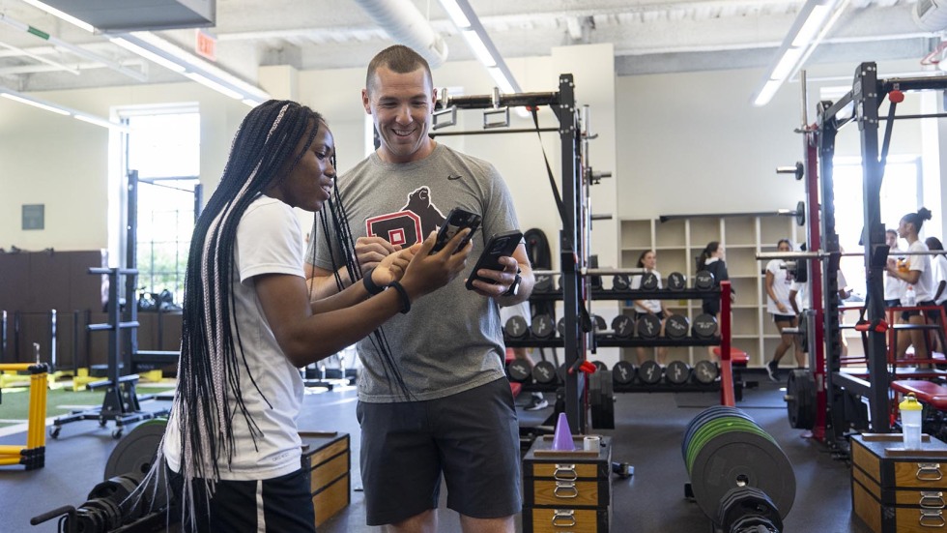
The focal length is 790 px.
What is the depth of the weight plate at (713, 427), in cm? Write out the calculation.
Opposite edges: (682, 456), (753, 420)
Actual size ~ 37.8 cm
Apparent size = sqrt((753 - 682)**2 + (456 - 420)**2) = 80 px
Depth = focal length * actual size / apparent size = 790 * 37.8 / 80 = 373.3 cm
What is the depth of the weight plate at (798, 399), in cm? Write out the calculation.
Opposite edges: (800, 369), (800, 429)
Actual size ~ 39.5 cm
Apparent size = 429 - 369 = 60 px
Depth = focal length * actual size / apparent size = 790 * 39.5 / 60 = 520.1 cm
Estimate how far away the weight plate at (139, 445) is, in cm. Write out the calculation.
Opposite edges: (103, 479), (166, 419)
Actual size ~ 39.7 cm
Apparent size = sqrt((166 - 103)**2 + (479 - 419)**2) = 87 px
Depth = focal length * actual size / apparent size = 790 * 39.7 / 87 = 360.5 cm
